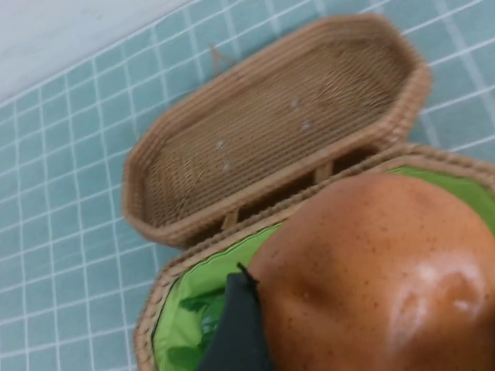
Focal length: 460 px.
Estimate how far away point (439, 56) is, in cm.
40.7
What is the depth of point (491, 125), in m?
0.37
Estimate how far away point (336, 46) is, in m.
0.41
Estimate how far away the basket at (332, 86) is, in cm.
37.3
